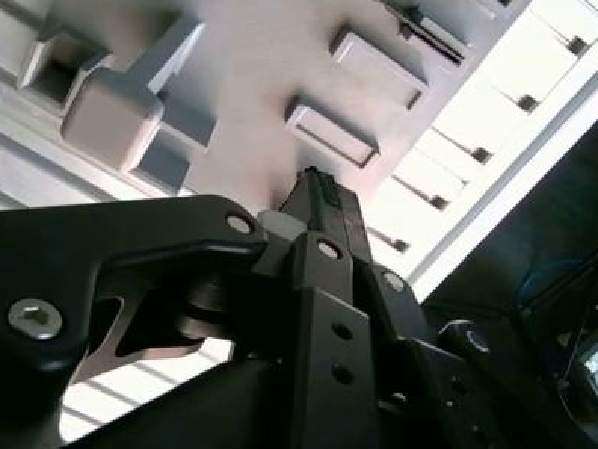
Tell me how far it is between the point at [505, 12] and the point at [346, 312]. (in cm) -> 25.6
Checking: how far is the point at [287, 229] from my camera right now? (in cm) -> 14.0
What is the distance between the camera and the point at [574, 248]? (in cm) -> 133.1
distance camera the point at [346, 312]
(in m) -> 0.104
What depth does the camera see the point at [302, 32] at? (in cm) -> 33.2
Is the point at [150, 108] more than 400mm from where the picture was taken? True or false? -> false
